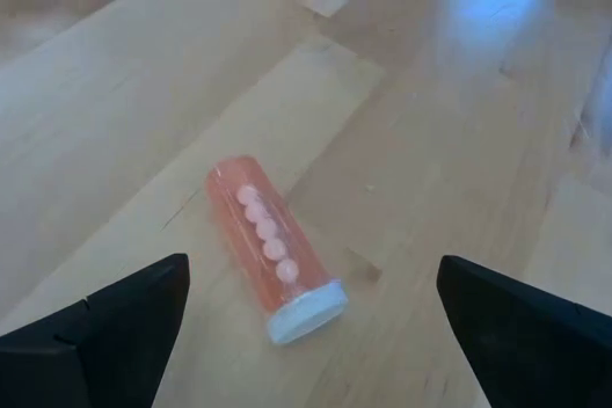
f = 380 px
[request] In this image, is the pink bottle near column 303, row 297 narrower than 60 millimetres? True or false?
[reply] true
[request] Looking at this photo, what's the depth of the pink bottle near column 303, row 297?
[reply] 122 millimetres
